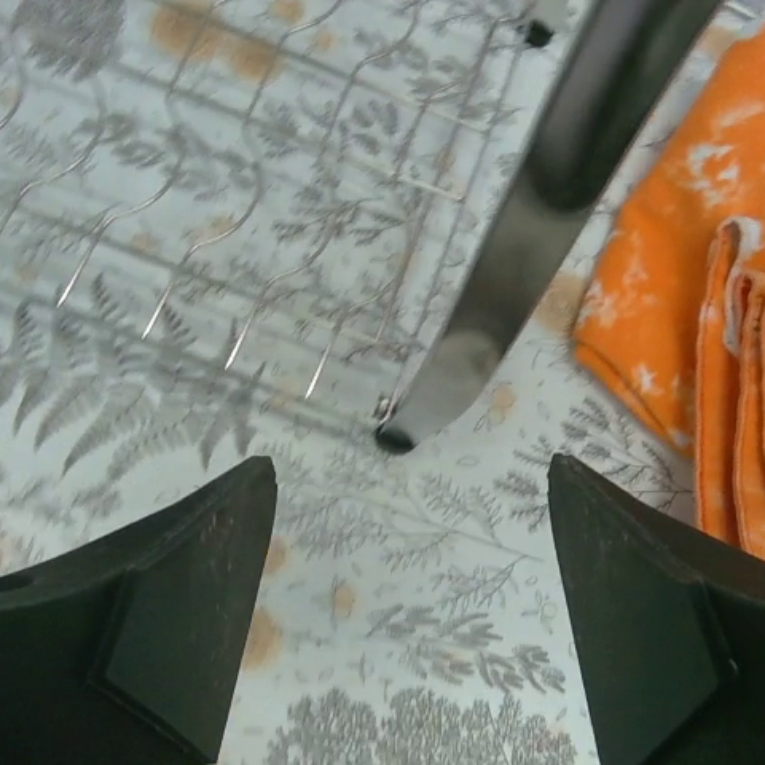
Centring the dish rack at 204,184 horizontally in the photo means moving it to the right.
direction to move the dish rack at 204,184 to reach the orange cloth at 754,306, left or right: right
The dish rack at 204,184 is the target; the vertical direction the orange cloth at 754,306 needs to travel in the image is up.
